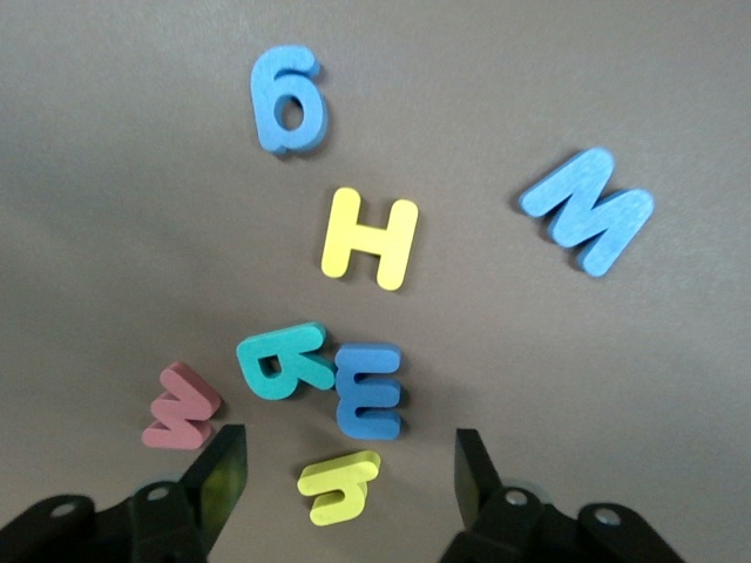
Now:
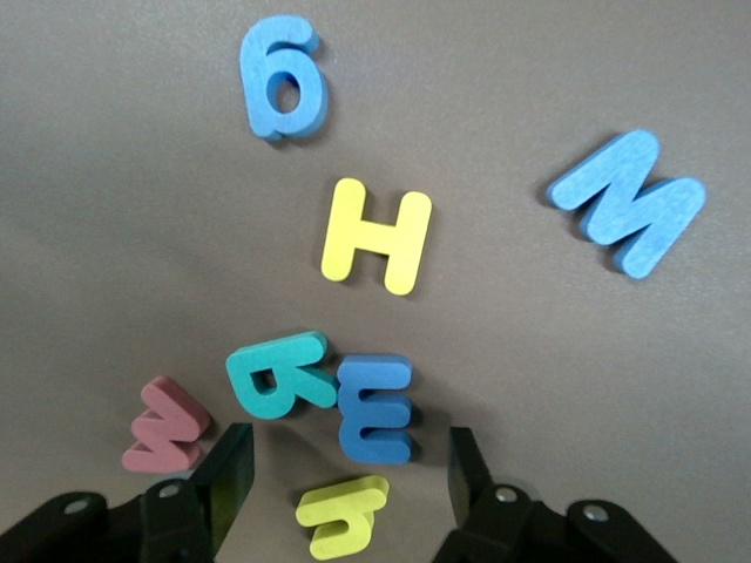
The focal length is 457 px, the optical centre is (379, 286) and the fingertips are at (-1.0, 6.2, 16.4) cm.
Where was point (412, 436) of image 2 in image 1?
[401, 415]
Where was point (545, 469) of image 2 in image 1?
[518, 445]
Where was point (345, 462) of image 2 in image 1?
[342, 438]
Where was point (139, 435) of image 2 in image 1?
[157, 415]
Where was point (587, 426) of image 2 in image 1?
[555, 406]
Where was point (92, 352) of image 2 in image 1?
[114, 340]
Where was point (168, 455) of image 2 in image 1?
[184, 433]
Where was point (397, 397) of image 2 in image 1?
[388, 380]
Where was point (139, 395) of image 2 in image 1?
[157, 379]
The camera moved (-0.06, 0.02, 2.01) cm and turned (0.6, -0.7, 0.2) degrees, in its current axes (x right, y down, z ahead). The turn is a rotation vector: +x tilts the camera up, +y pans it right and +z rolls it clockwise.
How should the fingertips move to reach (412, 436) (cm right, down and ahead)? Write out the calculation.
Same point in image 1: (401, 415)
Lens distortion: small
With the camera's turn undone = (401, 415) rotated by (-0.6, 0.7, -0.2) degrees = (407, 420)
Disparity in y = 420 - 436 = -16 px
Pixels from centre = 420 - 286 = 134 px
Depth = (focal length · move down - pixels from centre · move ahead) / disparity = (457 · 0.02 - 134 · 2.01) / (-16) = (9.14 - 269.34) / (-16) = -260.2 / (-16) = 16.3 cm
Right of the camera = (x - centre x) · depth / focal length = (412 - 379) · 16.3 / 457 = 1.2 cm
Down from the camera = (y - centre y) · depth / focal length = (436 - 286) · 16.3 / 457 = 5.4 cm
From the fingertips = (right, down, depth) - fingertips = (1.2, 5.4, 16.3) - (-1.0, 6.2, 16.4) = (2.2, -0.8, -0.1) cm
If I closed now, would that point be between the fingertips? maybe
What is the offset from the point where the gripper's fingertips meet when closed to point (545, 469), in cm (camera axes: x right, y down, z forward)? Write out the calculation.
Same point in image 1: (518, 445)
Lens distortion: small
With the camera's turn undone = (518, 445) rotated by (-0.6, 0.7, -0.2) degrees = (525, 451)
Disparity in x = 525 - 545 = -20 px
Pixels from centre = 525 - 379 = 146 px
Depth = (focal length · move right - pixels from centre · move ahead) / disparity = (457 · (-0.06) - 146 · 2.01) / (-20) = (-27.42 - 293.46) / (-20) = -320.88 / (-20) = 16.0 cm
Right of the camera = (x - centre x) · depth / focal length = (545 - 379) · 16.0 / 457 = 5.8 cm
Down from the camera = (y - centre y) · depth / focal length = (469 - 286) · 16.0 / 457 = 6.4 cm
From the fingertips = (right, down, depth) - fingertips = (5.8, 6.4, 16.0) - (-1.0, 6.2, 16.4) = (6.8, 0.2, -0.4) cm
If I closed now, would that point be between the fingertips? no
